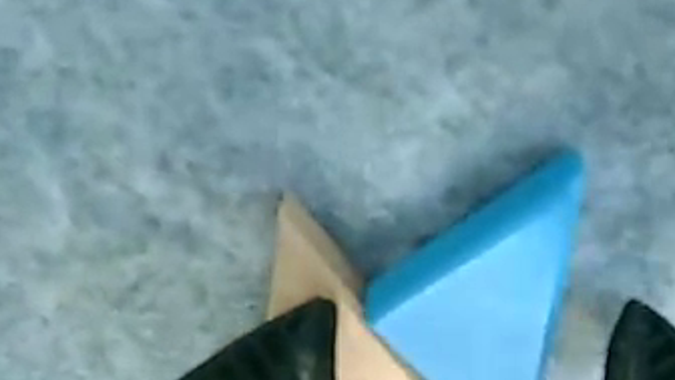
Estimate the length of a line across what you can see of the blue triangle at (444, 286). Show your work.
Real size ≈ 2.4 cm
Edges: (380, 274), (559, 309)
Apparent size = √((559 − 380)² + (309 − 274)²) = 182 px
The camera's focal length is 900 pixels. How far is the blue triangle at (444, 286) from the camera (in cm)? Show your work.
Distance = focal length × real size / apparent size = 900 × 2.4 / 182 = 11.9 cm
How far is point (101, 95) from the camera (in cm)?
11.6
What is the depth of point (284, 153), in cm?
11.7
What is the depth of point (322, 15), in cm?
10.8
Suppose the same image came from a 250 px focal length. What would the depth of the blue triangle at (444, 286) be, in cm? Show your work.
Distance = focal length × real size / apparent size = 250 × 2.4 / 182 = 3.3 cm
